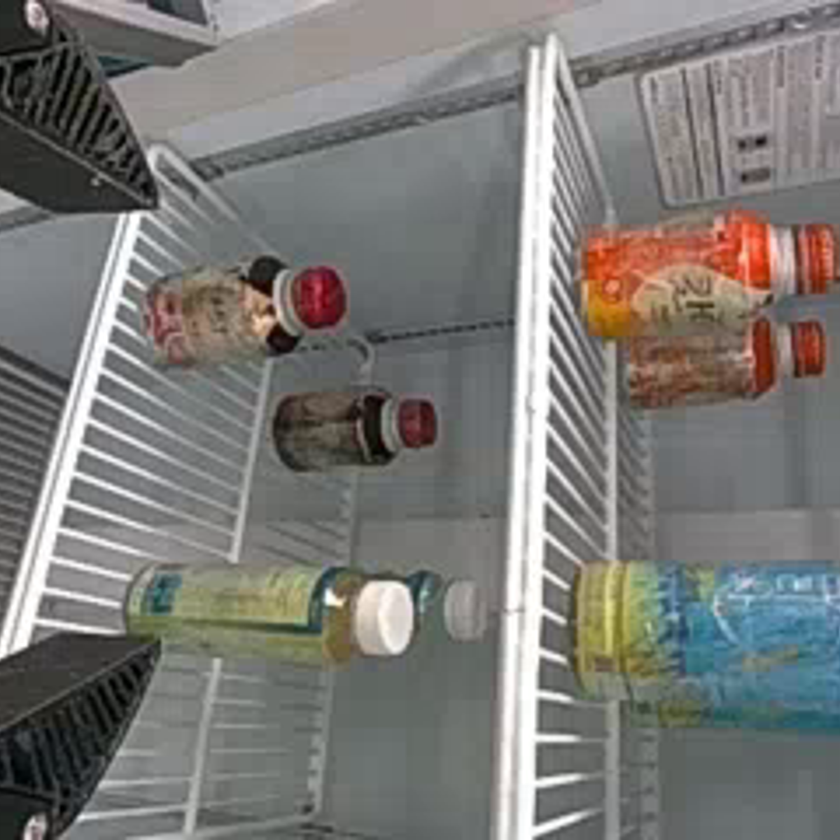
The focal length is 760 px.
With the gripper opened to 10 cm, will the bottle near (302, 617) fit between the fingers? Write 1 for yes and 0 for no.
1
